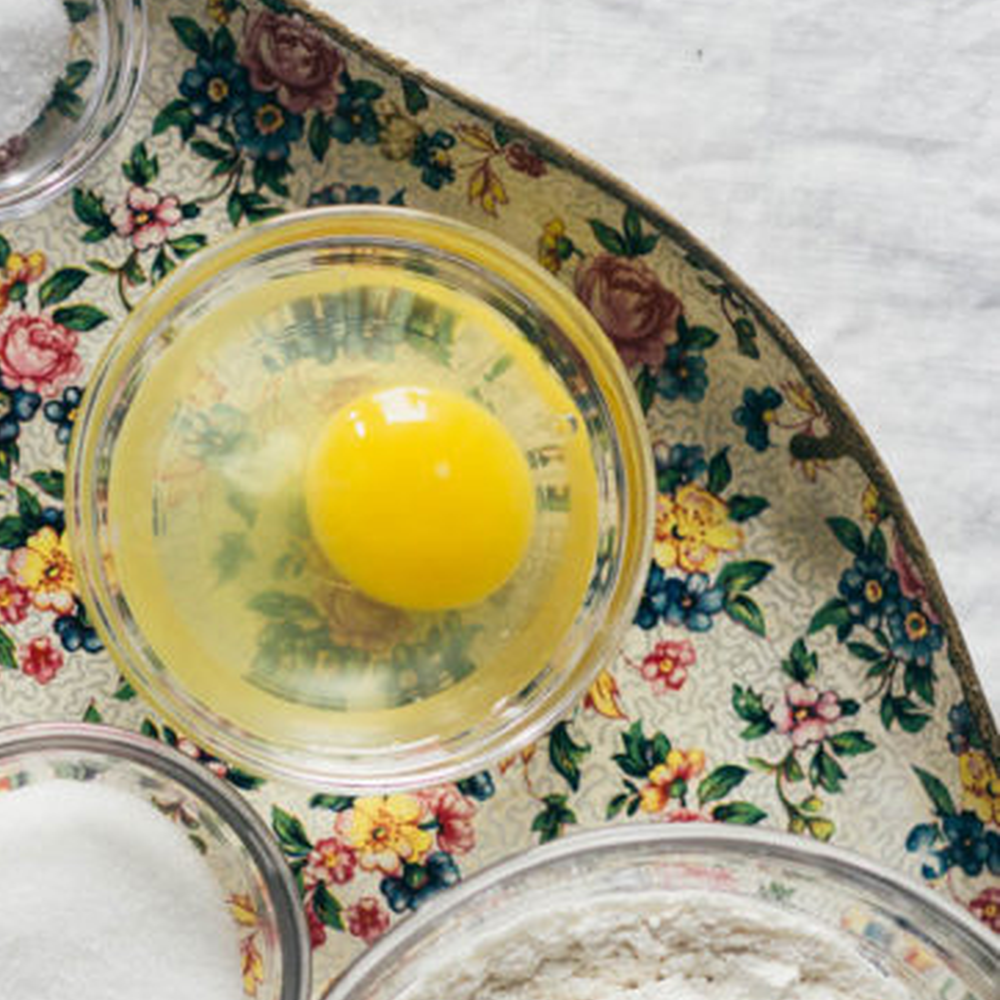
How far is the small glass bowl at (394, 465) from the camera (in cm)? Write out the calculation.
Edges: (65, 498), (653, 498)
Physical span ≈ 10.0 cm
Apparent span = 653 - 65 = 588 px
Focal length ≈ 4080 px
Distance = focal length * physical span / apparent span = 4080 * 10.0 / 588 = 69.4 cm
